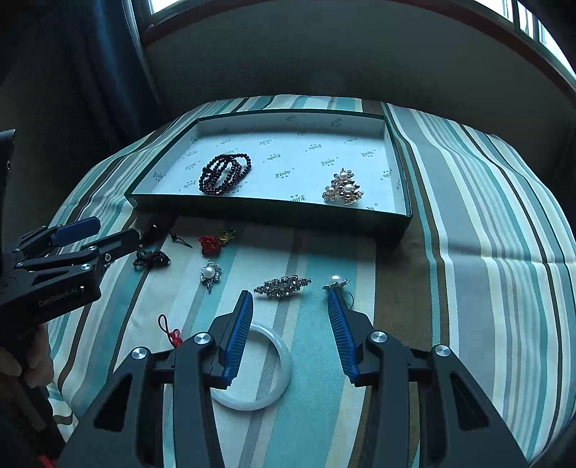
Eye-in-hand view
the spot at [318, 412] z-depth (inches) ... 4.6
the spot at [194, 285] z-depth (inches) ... 7.3
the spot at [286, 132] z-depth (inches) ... 12.7
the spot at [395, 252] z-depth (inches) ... 7.1
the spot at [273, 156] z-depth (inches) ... 11.1
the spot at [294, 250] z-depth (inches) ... 7.7
